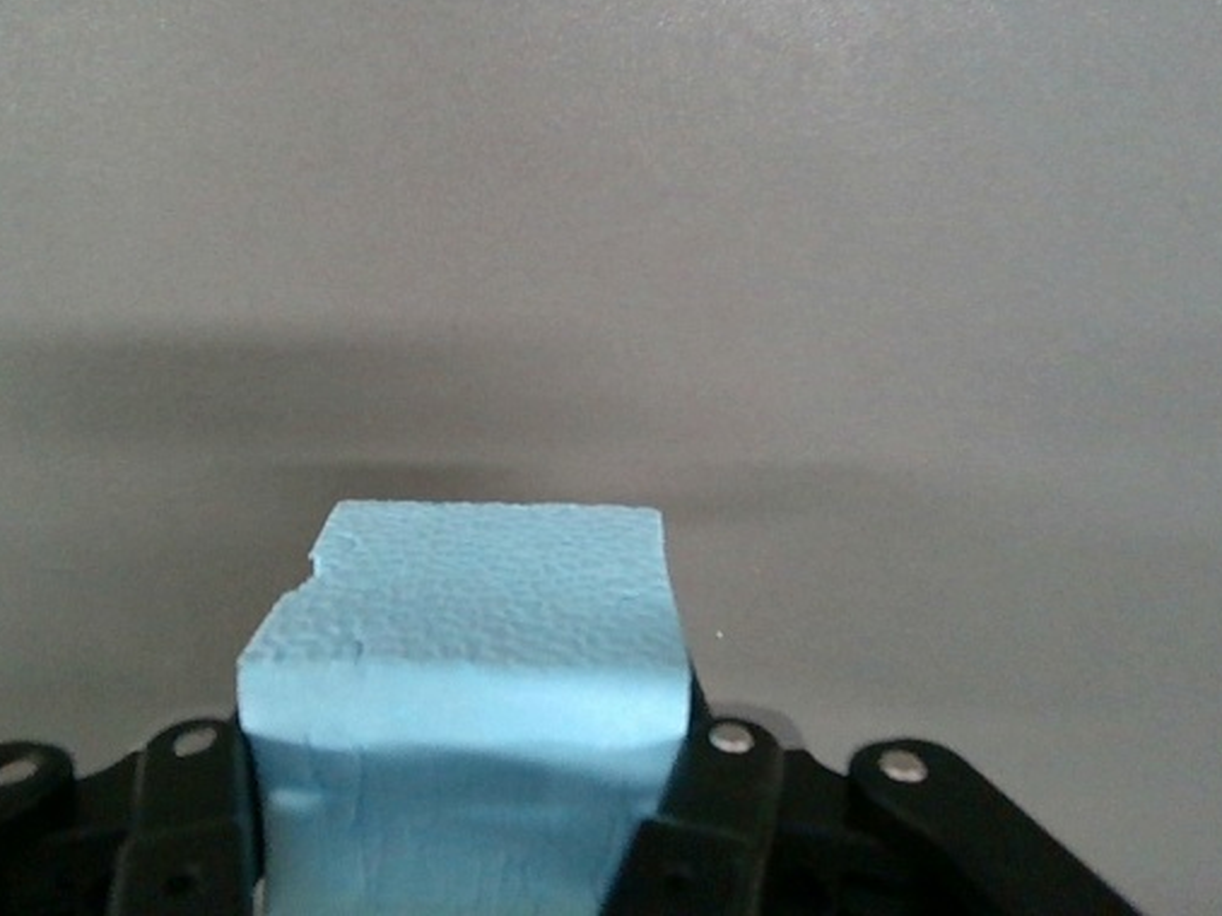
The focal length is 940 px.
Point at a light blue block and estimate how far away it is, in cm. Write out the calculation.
Position in the image: (466, 697)
Opposite edges: (239, 708), (688, 708)
Size in pixels = 688 - 239 = 449 px
Real size ~ 5.6 cm
Depth = focal length * real size / size in pixels = 940 * 5.6 / 449 = 11.7 cm
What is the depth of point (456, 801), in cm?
11.5
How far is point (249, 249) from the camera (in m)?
0.259
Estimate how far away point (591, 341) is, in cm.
26.4
